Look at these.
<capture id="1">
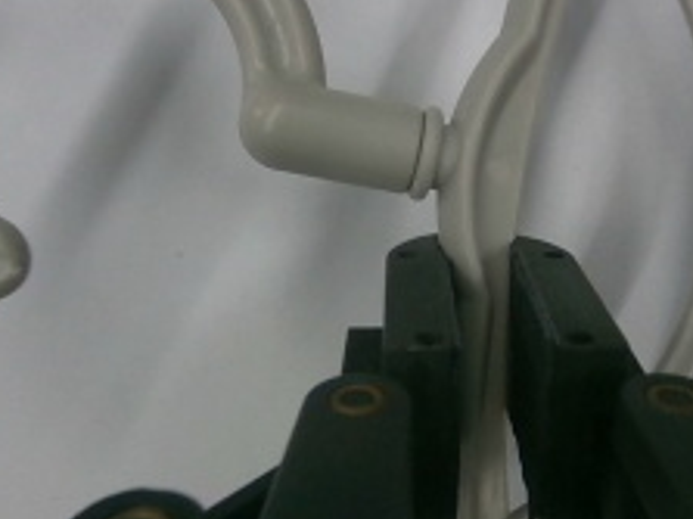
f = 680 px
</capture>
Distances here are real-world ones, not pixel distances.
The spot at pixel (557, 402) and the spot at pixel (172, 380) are 3.2 inches apart.
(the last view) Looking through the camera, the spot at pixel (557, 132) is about 5.0 inches away.
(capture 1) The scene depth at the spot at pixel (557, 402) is 2.9 inches.
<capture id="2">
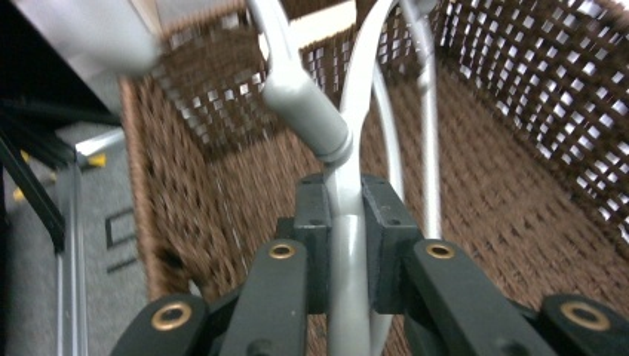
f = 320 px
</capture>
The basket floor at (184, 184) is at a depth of 7.9 inches.
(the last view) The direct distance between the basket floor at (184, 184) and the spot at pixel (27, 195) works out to 45.8 inches.
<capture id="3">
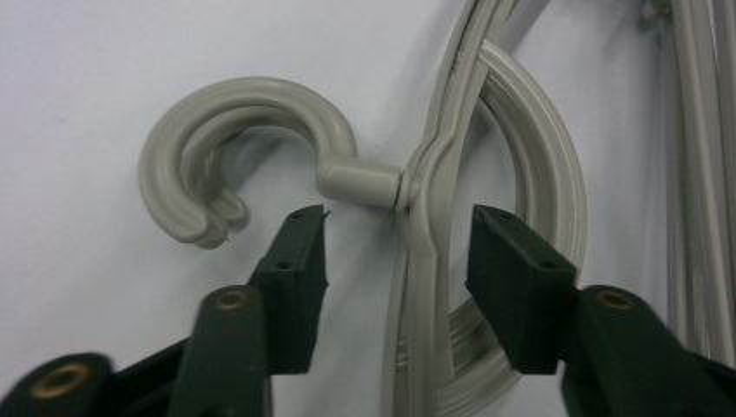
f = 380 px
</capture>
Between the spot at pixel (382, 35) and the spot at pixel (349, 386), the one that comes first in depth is the spot at pixel (349, 386).
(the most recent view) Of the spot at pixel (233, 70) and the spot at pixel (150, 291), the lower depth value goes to the spot at pixel (150, 291).
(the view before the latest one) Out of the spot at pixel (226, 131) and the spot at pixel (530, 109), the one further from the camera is the spot at pixel (226, 131).
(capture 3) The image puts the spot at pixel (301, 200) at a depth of 6.0 inches.
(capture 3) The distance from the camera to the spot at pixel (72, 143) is 6.2 inches.
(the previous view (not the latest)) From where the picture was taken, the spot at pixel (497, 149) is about 10.2 inches away.
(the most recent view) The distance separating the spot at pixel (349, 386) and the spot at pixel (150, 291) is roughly 3.2 inches.
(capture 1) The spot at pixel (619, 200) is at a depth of 4.9 inches.
